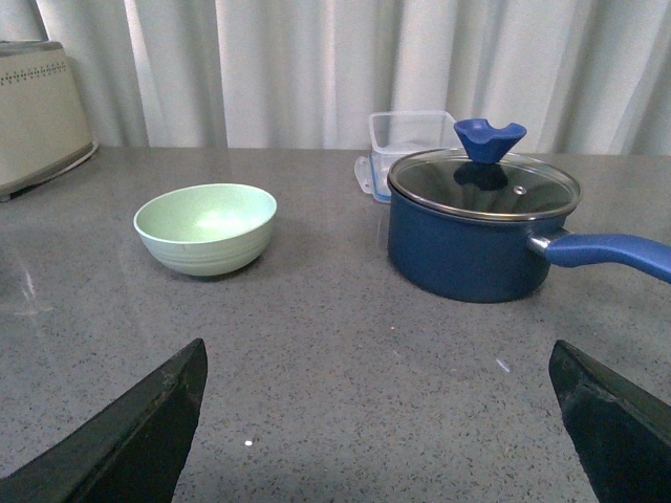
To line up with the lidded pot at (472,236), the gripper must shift right.
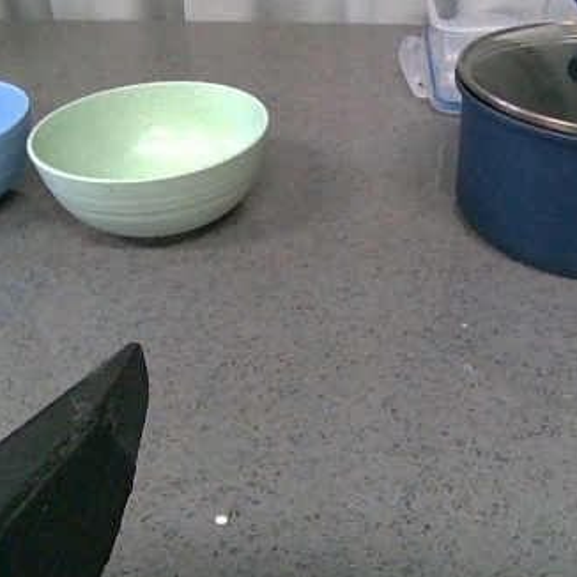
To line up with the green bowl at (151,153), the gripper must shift left.
